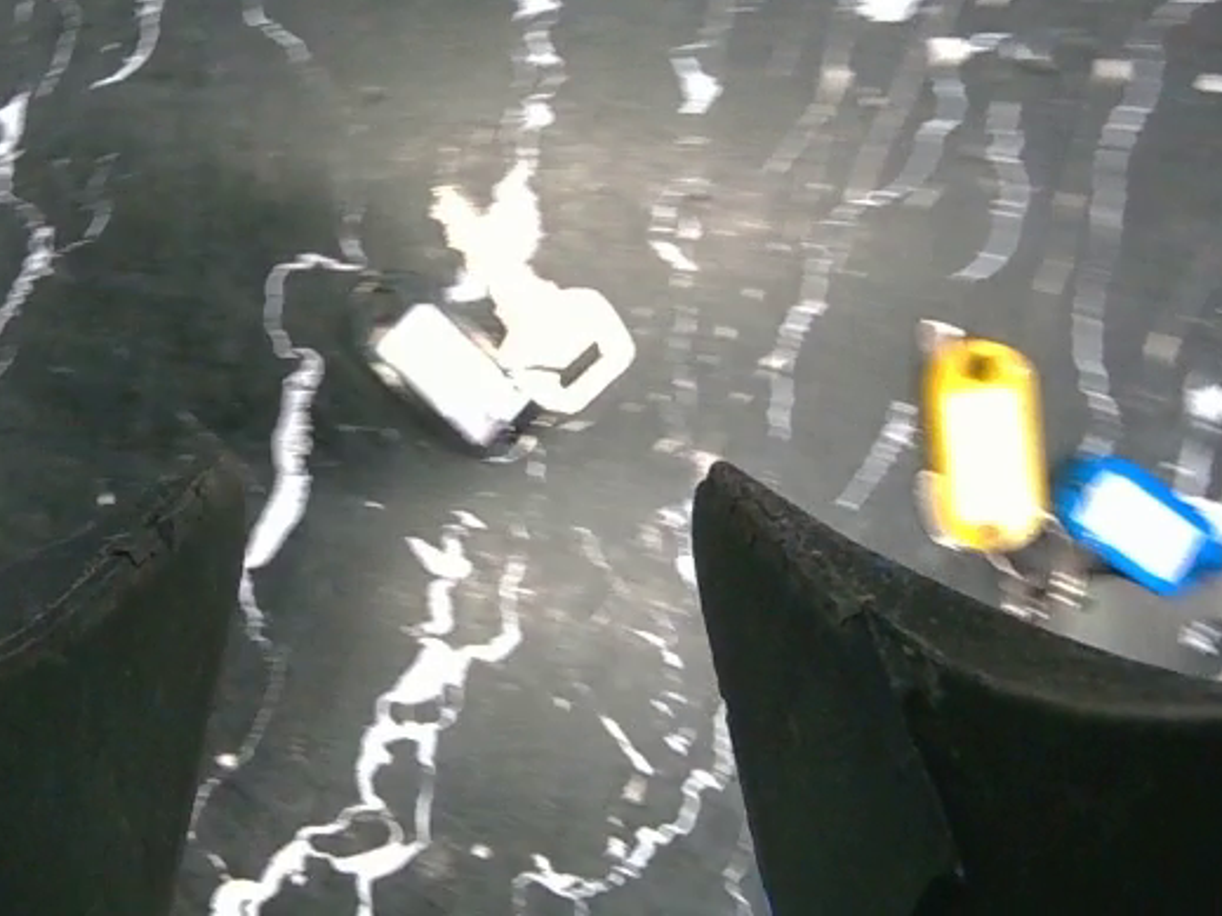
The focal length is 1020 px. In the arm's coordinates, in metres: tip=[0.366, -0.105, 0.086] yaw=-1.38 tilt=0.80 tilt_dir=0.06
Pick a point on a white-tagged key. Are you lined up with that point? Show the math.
White-tagged key: pixel (490, 363)
Where the gripper would land, going straight down: (428, 415)
Error right in the picture ≈ 0.012 m
Error up in the picture ≈ 0.012 m
Picture right, in the arm's axes = (cos(yaw), sin(yaw)) = (cos(-1.38), sin(-1.38)) = (0.190, -0.982)
Picture up, in the arm's axes = (-sin(yaw), cos(yaw)) = (0.982, 0.190)
Move = error right × picture right + error up × picture up = 0.012 × (0.190, -0.982) + 0.012 × (0.982, 0.190) = (0.014, -0.010) m
Goal = tip + move = (0.366, -0.105) + (0.014, -0.010) = (0.380, -0.115) m
Length of the move = √(0.014² + (-0.010)²) = 0.017 m
Lined up (within 0.02 m)? 0.017 < 0.02, so yes
